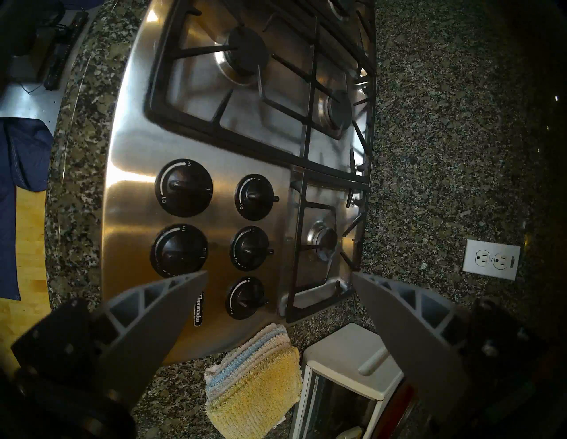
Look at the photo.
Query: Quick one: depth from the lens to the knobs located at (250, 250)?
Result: roughly 30.8 centimeters
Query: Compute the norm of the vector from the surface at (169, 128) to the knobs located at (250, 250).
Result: roughly 18.5 centimeters
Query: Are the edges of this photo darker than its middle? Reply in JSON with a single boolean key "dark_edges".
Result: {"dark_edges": true}
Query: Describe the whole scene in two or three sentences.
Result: A stainless steel gas cooktop with black knobs and grates is set into a speckled dark counter, seen turned on its side. A striped yellow, blue and white cloth lies near a white-framed container, and a white electrical outlet is on the right. Two gripper fingers reach in from the lower part of the view.
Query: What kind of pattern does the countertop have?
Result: Speckled, like granite
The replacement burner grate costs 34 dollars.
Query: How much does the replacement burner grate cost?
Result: 34 dollars
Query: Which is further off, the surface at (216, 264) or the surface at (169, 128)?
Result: the surface at (216, 264)
